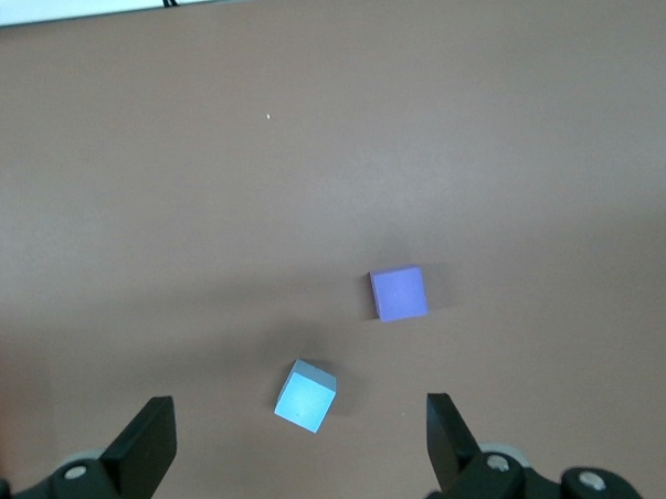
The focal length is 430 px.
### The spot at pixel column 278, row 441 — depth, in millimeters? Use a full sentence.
The estimated depth of the spot at pixel column 278, row 441 from the camera is 601 millimeters.

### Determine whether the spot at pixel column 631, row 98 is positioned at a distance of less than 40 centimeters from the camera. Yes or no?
No.

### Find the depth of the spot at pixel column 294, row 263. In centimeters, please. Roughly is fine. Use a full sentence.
Measured from the camera, the spot at pixel column 294, row 263 is 59 centimeters away.

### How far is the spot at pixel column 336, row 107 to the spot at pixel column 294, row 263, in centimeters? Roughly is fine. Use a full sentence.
distance from the spot at pixel column 336, row 107 to the spot at pixel column 294, row 263 is roughly 22 centimeters

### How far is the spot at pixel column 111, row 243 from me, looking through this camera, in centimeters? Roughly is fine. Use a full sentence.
The camera sees the spot at pixel column 111, row 243 at a depth of 59 centimeters.

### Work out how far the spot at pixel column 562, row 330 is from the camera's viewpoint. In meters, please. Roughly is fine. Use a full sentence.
The spot at pixel column 562, row 330 is at a depth of 0.59 meters.

